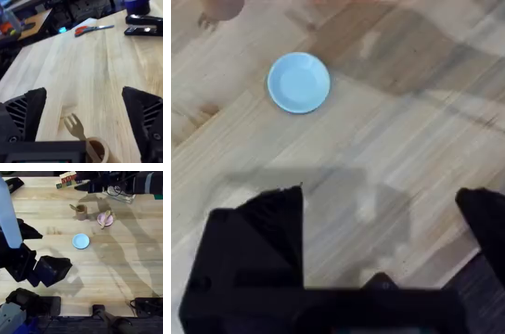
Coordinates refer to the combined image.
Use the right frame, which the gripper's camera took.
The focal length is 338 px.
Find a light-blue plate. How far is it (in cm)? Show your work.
Pixel: (299, 82)
Endpoints: (266, 83), (329, 83)
Apparent span = 329 − 266 = 63 px
Real span ≈ 8.1 cm
Depth = focal length × real span / apparent span = 338 × 8.1 / 63 = 43.5 cm
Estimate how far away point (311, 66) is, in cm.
43.4
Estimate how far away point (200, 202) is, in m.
0.420
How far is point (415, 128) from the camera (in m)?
0.447
